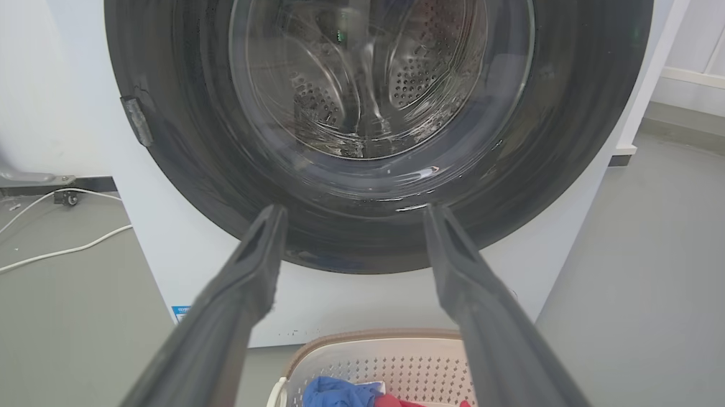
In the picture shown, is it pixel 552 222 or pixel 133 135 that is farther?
pixel 552 222

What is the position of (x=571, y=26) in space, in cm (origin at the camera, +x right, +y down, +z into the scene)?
(19.3, -16.4, 31.4)

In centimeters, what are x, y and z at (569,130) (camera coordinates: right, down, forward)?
(21.7, -7.7, 36.3)

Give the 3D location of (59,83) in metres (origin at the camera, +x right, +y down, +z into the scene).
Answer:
(-0.774, -0.306, 0.856)

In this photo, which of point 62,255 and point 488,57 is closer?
point 488,57

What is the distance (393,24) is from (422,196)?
0.197 meters

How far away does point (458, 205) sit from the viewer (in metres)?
0.411

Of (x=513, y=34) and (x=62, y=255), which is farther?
(x=62, y=255)

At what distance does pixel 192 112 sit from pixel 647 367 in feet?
2.638

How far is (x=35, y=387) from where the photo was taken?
1.828 feet

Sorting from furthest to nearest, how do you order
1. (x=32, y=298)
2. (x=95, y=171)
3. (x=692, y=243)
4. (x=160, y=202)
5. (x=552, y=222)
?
(x=95, y=171)
(x=692, y=243)
(x=32, y=298)
(x=552, y=222)
(x=160, y=202)

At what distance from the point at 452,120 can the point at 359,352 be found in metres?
0.336

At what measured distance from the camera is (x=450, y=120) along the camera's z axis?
1.436ft

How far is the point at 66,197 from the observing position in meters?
0.969

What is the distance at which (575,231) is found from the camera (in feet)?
1.658

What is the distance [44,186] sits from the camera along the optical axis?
0.978 m

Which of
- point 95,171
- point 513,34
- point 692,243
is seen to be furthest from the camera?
point 95,171

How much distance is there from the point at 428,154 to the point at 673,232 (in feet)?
2.813

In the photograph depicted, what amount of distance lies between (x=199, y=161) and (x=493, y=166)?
318 millimetres

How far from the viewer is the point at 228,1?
312 mm

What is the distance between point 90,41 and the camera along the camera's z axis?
30.7cm

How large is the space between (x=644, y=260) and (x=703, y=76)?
105.5cm

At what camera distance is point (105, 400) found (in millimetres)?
544
